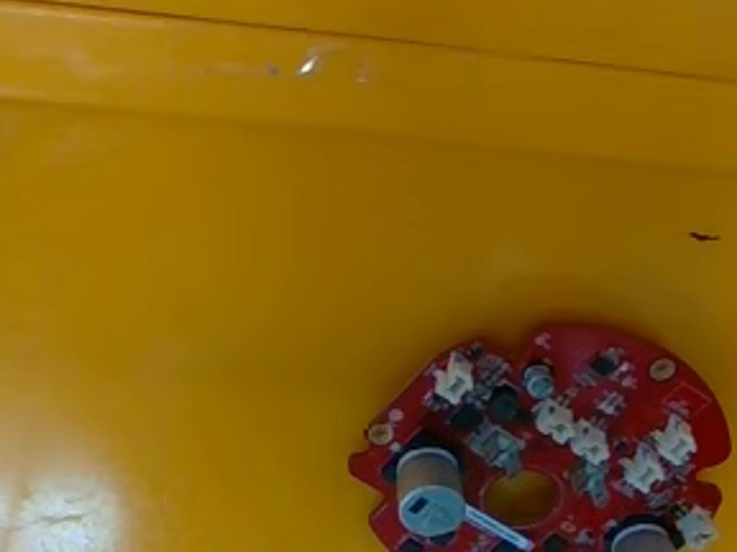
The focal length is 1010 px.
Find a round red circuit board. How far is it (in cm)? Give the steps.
Pixel: (610, 428)
Edge pixels: (357, 453), (700, 471)
Apparent span = √((700 - 357)² + (471 - 453)²) = 343 px
Physical span ≈ 8.6 cm
Depth = focal length · physical span / apparent span = 1010 · 8.6 / 343 = 25.3 cm
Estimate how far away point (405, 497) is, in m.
0.24
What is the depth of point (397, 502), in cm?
25.6
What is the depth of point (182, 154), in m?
0.23
